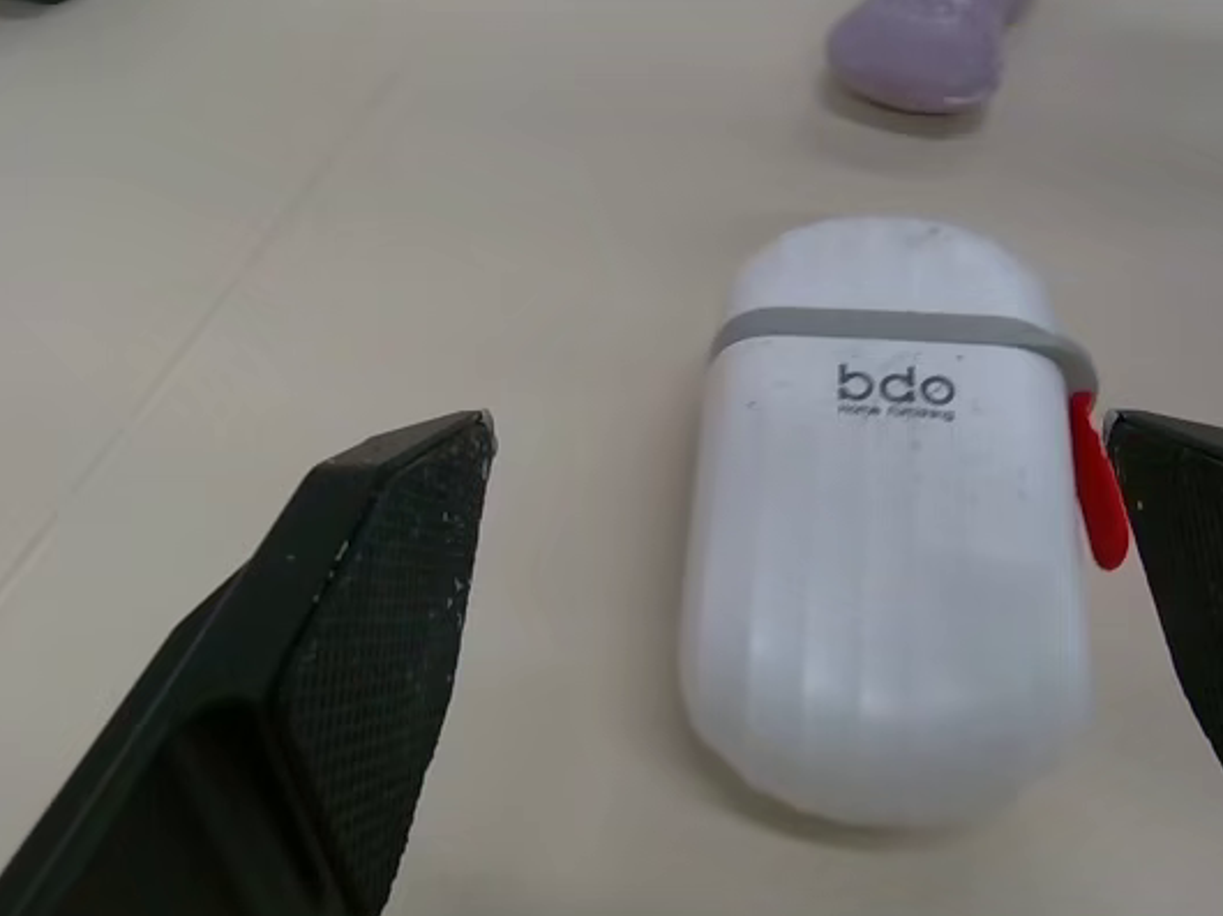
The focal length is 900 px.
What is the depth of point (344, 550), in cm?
6.7
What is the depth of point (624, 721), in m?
0.143
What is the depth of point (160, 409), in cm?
19.0
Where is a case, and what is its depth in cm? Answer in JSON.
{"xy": [889, 501], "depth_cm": 13.3}
